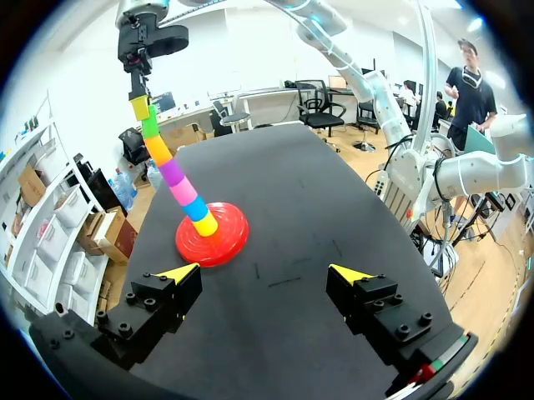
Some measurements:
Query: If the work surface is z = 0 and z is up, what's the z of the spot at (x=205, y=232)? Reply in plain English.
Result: The spot at (x=205, y=232) is 3.5 cm above the work surface.
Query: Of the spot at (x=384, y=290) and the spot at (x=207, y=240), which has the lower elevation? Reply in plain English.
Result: Of the spot at (x=384, y=290) and the spot at (x=207, y=240), the spot at (x=207, y=240) is lower.
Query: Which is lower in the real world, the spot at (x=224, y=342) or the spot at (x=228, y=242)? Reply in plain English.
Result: The one that's lower is the spot at (x=224, y=342).
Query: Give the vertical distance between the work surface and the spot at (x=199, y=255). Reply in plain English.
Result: The spot at (x=199, y=255) is 1.9 cm above the work surface.
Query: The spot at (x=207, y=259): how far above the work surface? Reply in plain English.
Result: Measured up from the work surface, the spot at (x=207, y=259) is at 1.7 cm.
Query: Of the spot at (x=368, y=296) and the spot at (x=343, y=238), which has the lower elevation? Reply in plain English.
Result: The one that's lower is the spot at (x=343, y=238).
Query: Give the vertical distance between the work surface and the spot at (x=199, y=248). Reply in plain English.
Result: Relative to the work surface, the height of the spot at (x=199, y=248) is 2.0 cm.
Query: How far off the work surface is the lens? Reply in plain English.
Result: The lens's height over the work surface is 29.2 cm.
